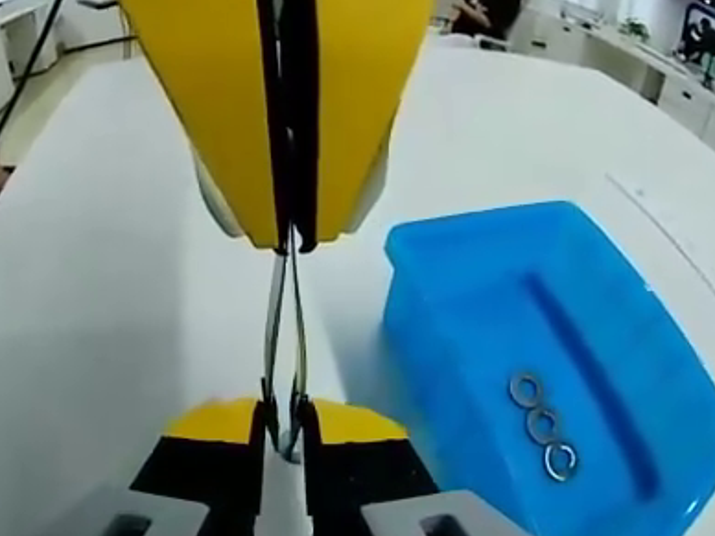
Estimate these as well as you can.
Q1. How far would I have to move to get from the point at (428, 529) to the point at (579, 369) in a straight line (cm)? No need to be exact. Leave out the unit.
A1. 16

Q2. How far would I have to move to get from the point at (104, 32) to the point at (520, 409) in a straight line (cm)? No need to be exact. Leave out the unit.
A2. 453

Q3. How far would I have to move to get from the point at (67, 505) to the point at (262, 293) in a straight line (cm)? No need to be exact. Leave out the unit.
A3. 14

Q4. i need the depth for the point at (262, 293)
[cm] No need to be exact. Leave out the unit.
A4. 19

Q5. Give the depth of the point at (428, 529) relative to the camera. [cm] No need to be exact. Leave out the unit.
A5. 6

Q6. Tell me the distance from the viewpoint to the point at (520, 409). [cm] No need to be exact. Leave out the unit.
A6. 16

